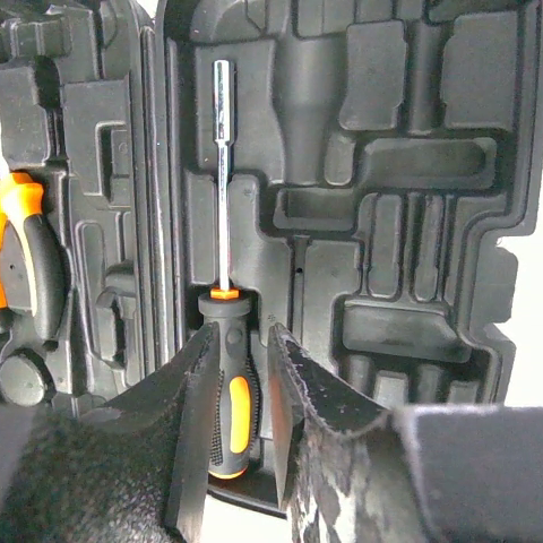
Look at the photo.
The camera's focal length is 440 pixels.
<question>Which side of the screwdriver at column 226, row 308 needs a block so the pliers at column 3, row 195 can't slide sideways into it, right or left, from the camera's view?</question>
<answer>Left</answer>
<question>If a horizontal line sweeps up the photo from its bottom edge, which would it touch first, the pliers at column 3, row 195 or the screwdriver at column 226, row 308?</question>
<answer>The screwdriver</answer>
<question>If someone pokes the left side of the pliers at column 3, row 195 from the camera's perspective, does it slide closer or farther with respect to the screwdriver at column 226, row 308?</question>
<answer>Closer</answer>
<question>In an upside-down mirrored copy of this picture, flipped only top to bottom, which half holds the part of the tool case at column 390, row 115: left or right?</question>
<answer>Right</answer>
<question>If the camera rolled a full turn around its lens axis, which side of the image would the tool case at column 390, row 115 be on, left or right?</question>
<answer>Right</answer>
